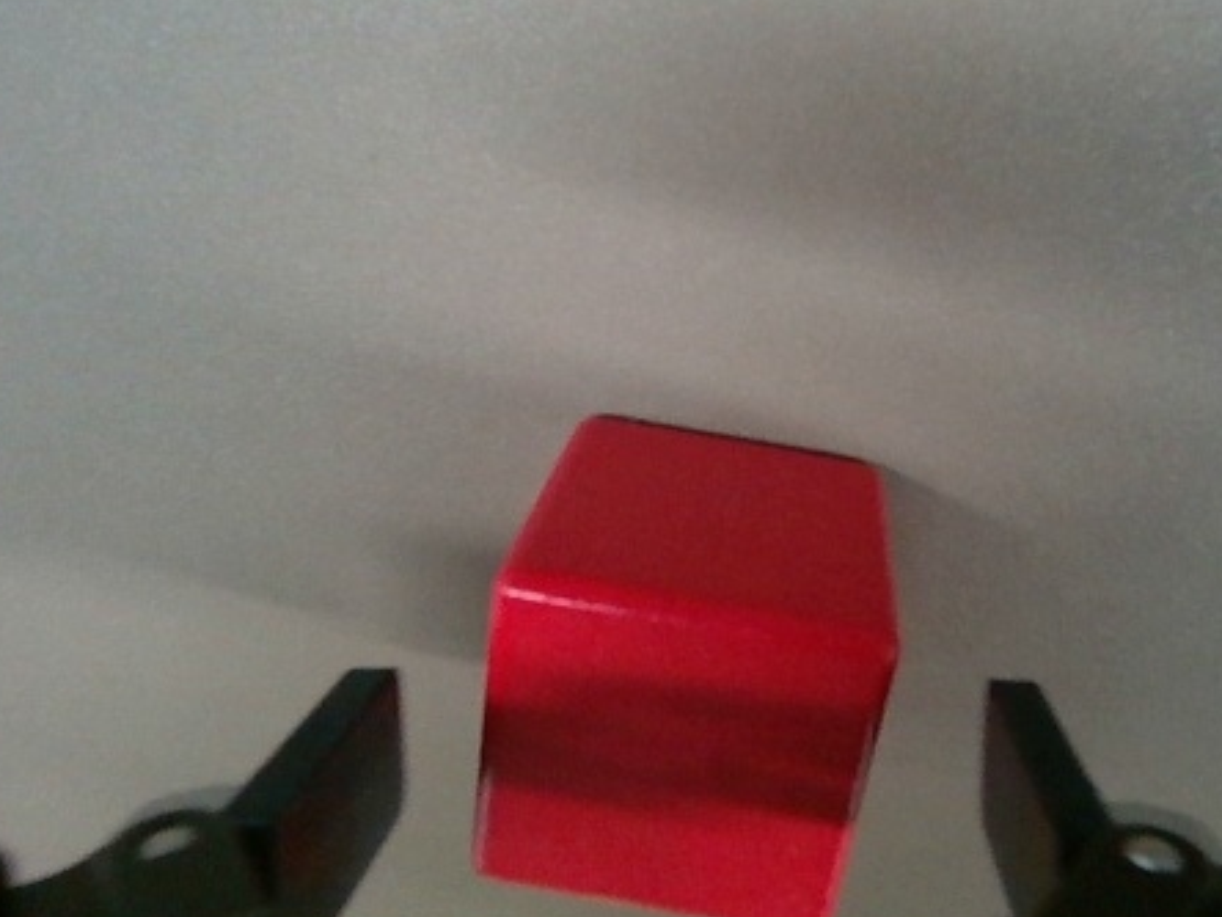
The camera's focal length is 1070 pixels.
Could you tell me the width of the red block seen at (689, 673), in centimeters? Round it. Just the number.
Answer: 5
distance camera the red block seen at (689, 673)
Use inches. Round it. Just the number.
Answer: 5
